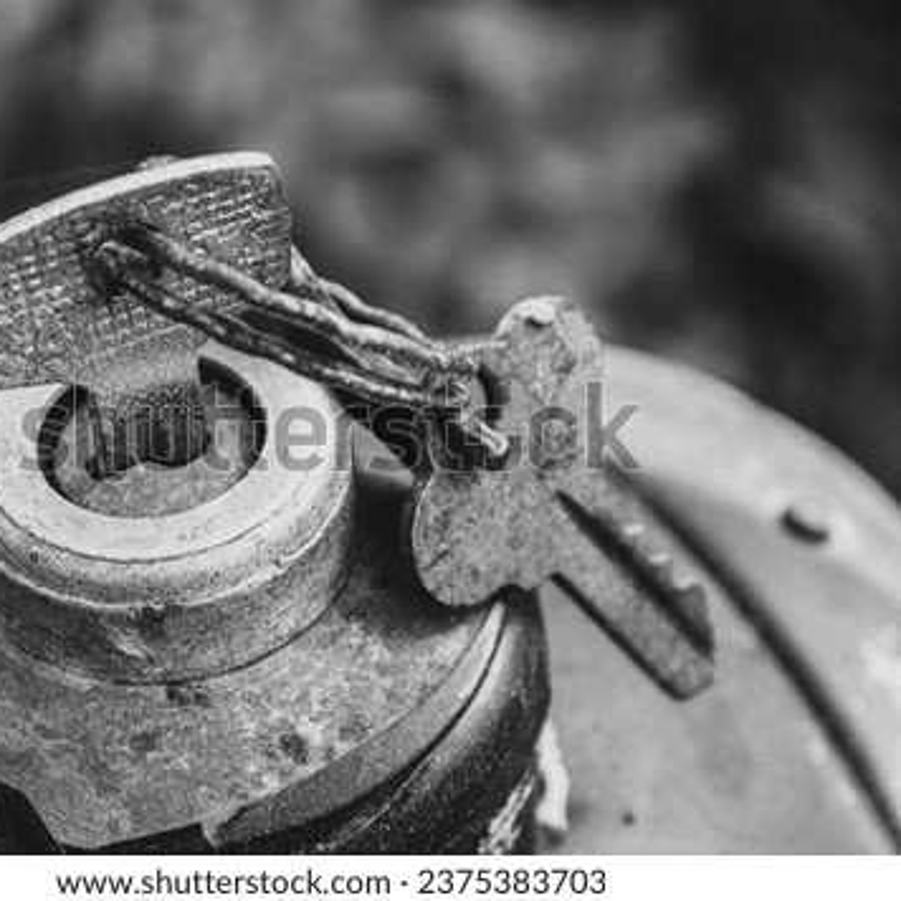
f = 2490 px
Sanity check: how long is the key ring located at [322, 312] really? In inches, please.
about 1.2 inches
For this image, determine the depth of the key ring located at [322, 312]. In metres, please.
about 0.168 metres
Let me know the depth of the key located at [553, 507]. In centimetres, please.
about 18.9 centimetres
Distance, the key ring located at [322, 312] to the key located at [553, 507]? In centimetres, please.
about 3.0 centimetres
